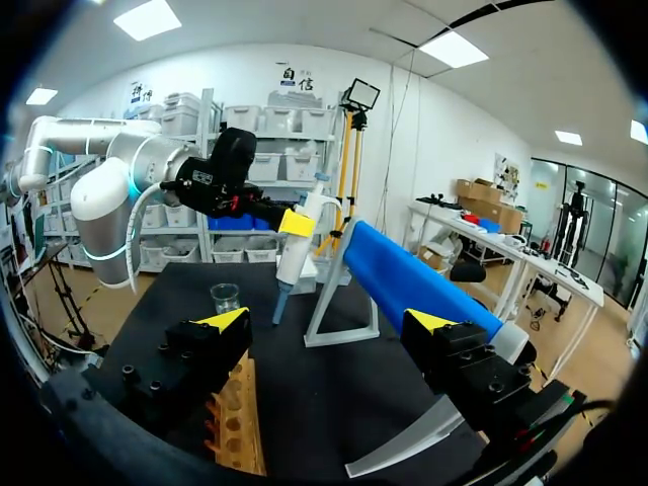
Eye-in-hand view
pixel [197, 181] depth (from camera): 21.7 cm.
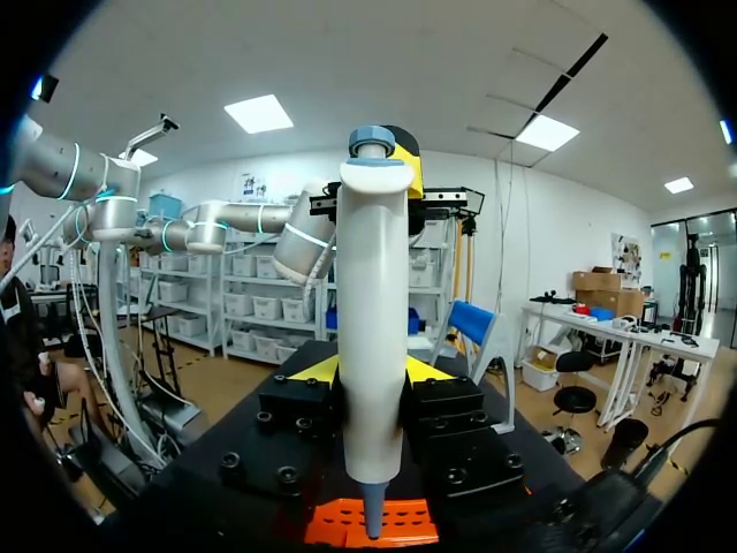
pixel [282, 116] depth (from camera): 201.1 cm.
